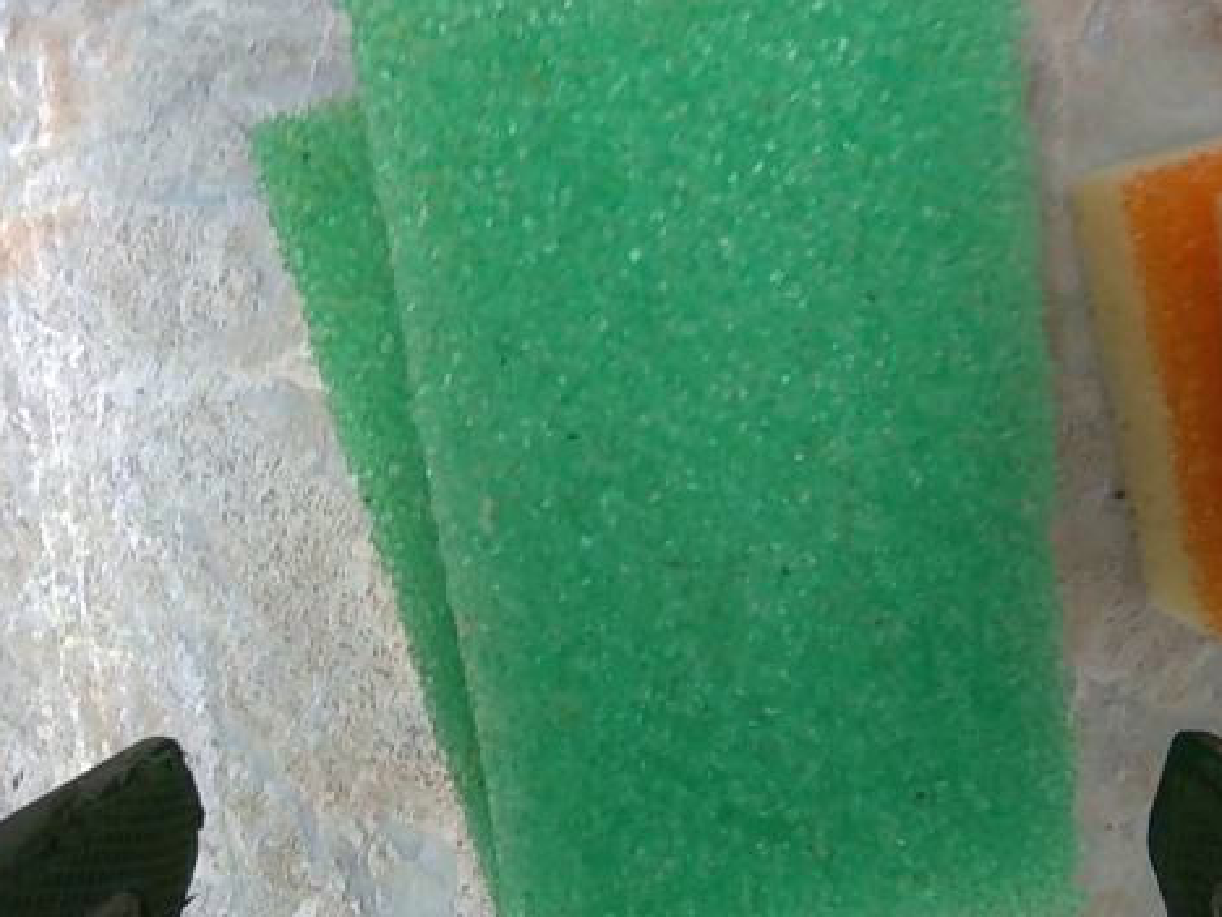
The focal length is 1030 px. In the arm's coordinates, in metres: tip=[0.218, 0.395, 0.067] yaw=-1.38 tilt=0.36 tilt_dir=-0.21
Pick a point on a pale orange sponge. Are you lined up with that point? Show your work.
Pale orange sponge: at (1147, 212)
Going straight down, the gripper lands at: (656, 723)
Gap right in the picture: about 0.069 m
Gap up in the picture: about 0.056 m
Picture right, in the arm's axes = (cos(yaw), sin(yaw)) = (cos(-1.38), sin(-1.38)) = (0.190, -0.982)
Picture up, in the arm's axes = (-sin(yaw), cos(yaw)) = (0.982, 0.190)
Move = gap right * picture right + gap up * picture up = 0.069 * (0.190, -0.982) + 0.056 * (0.982, 0.190) = (0.068, -0.057) m
New position = tip + move = (0.218, 0.395) + (0.068, -0.057) = (0.286, 0.338) m
Distance to move = sqrt(0.068^2 + (-0.057)^2) = 0.089 m
Lined up (within 0.02 m)? 0.089 >= 0.02, so no
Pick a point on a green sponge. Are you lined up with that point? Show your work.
Green sponge: at (711, 220)
Going straight down, the gripper lands at: (656, 723)
Gap right in the picture: about 0.006 m
Gap up in the picture: about 0.054 m
Picture right, in the arm's axes = (cos(yaw), sin(yaw)) = (cos(-1.38), sin(-1.38)) = (0.190, -0.982)
Picture up, in the arm's axes = (-sin(yaw), cos(yaw)) = (0.982, 0.190)
Move = gap right * picture right + gap up * picture up = 0.006 * (0.190, -0.982) + 0.054 * (0.982, 0.190) = (0.054, 0.004) m
New position = tip + move = (0.218, 0.395) + (0.054, 0.004) = (0.272, 0.399) m
Distance to move = sqrt(0.054^2 + 0.004^2) = 0.054 m
Lined up (within 0.02 m)? 0.054 >= 0.02, so no
